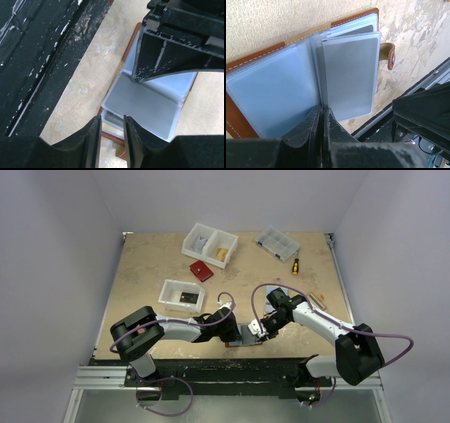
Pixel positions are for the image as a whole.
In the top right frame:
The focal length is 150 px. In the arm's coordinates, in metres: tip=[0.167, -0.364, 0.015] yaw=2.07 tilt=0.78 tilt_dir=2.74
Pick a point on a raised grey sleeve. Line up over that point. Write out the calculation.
Raised grey sleeve: pixel (351, 73)
Where the gripper would land: (318, 106)
Gap right in the picture ≈ 0.022 m
Gap up in the picture ≈ 0.037 m
Picture right, in the arm's axes = (cos(yaw), sin(yaw)) = (cos(2.07), sin(2.07)) = (-0.479, 0.878)
Picture up, in the arm's axes = (-sin(yaw), cos(yaw)) = (-0.878, -0.479)
Move = gap right * picture right + gap up * picture up = 0.022 * (-0.479, 0.878) + 0.037 * (-0.878, -0.479) = (-0.043, 0.002) m
Target = tip + move = (0.167, -0.364) + (-0.043, 0.002) = (0.124, -0.362) m
Length of the move = sqrt((-0.043)^2 + 0.002^2) = 0.043 m
Lined up before the move (within 0.02 m)? 0.043 >= 0.02, so no
